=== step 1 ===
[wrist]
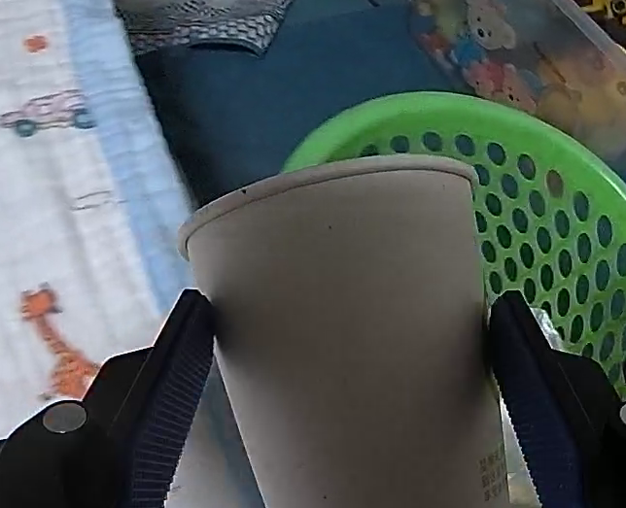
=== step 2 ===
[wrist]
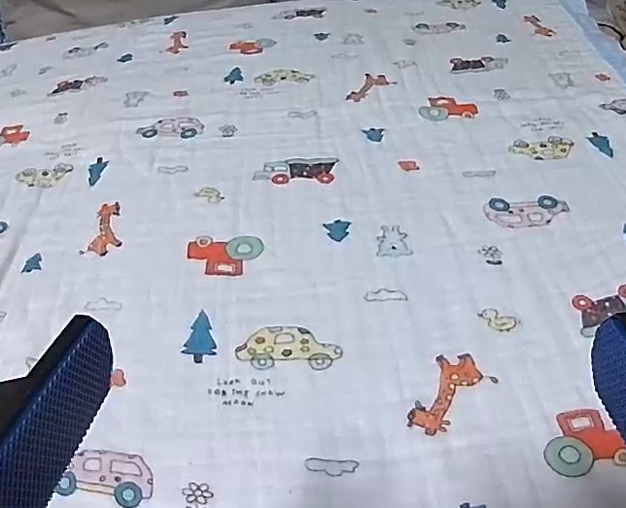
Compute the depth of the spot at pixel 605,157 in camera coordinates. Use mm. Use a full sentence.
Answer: The distance between the lens and the spot at pixel 605,157 is 384 mm.
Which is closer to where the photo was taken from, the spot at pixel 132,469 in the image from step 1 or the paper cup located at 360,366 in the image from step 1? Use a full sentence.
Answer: Comparing how far the spot at pixel 132,469 in the image from step 1 and the paper cup located at 360,366 in the image from step 1 are from the camera, the nearer is the spot at pixel 132,469 in the image from step 1.
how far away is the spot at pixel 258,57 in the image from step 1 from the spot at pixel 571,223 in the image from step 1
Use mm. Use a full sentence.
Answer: The distance of the spot at pixel 571,223 in the image from step 1 from the spot at pixel 258,57 in the image from step 1 is about 498 mm.
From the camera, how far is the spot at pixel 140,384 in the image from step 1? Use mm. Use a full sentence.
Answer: Along the camera's viewing axis, the spot at pixel 140,384 in the image from step 1 is 90 mm out.
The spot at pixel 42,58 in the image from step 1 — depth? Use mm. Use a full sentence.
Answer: Measured from the camera, the spot at pixel 42,58 in the image from step 1 is 285 mm away.
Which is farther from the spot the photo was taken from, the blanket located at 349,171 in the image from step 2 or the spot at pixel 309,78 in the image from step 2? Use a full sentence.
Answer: Checking the blanket located at 349,171 in the image from step 2 against the spot at pixel 309,78 in the image from step 2, the farther from the camera turns out to be the spot at pixel 309,78 in the image from step 2.
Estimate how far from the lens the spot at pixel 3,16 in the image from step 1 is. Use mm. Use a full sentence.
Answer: In camera coordinates, the spot at pixel 3,16 in the image from step 1 has a depth of 293 mm.
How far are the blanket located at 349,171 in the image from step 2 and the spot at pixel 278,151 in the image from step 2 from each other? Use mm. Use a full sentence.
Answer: The blanket located at 349,171 in the image from step 2 and the spot at pixel 278,151 in the image from step 2 are 57 mm apart.
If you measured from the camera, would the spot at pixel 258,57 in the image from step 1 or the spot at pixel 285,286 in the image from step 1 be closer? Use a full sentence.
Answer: Between the spot at pixel 285,286 in the image from step 1 and the spot at pixel 258,57 in the image from step 1, the nearer to the camera turns out to be the spot at pixel 285,286 in the image from step 1.
